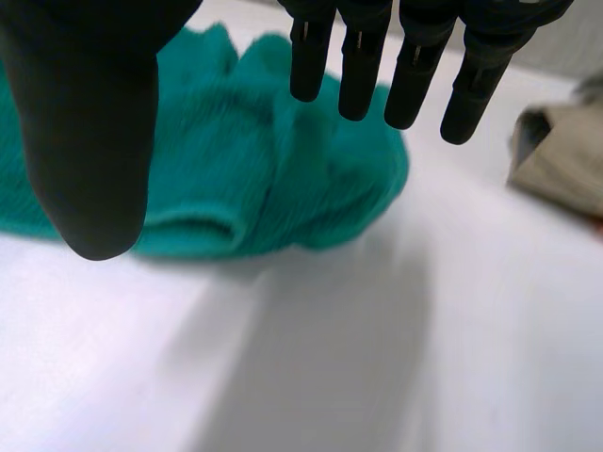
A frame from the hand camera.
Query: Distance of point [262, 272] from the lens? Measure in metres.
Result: Point [262, 272] sits about 0.205 m away.
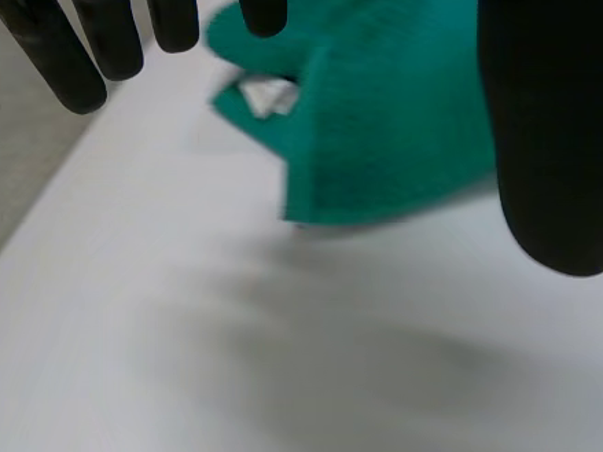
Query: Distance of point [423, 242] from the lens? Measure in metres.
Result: Point [423, 242] sits about 0.281 m away.
